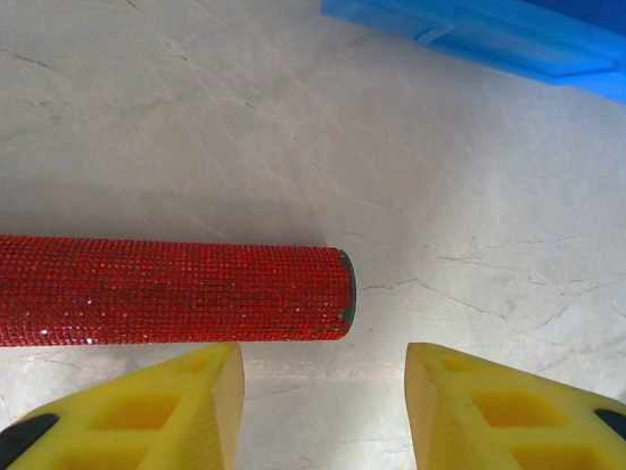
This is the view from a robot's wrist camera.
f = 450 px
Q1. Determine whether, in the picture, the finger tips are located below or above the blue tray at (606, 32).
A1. below

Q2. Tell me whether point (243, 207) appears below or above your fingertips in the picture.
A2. above

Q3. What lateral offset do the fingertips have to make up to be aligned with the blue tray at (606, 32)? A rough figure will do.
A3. right: 10 cm

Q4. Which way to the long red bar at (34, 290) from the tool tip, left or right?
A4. left

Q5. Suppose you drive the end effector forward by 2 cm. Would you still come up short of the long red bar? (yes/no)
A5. yes

